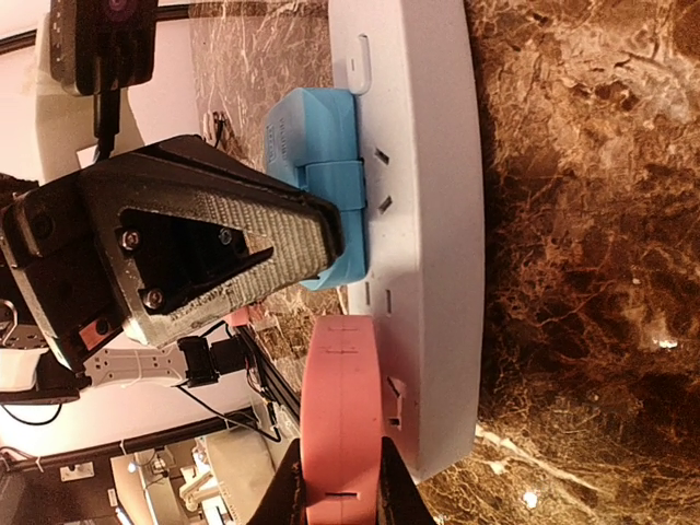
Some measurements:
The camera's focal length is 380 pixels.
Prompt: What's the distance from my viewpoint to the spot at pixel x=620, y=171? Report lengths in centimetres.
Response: 6.8 cm

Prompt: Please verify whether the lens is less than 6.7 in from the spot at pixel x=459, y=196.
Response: yep

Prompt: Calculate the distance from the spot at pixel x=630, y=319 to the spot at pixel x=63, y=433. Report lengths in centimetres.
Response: 106.9 cm

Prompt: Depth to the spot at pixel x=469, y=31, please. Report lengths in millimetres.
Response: 95 mm

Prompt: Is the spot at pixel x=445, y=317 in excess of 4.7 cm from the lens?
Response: yep

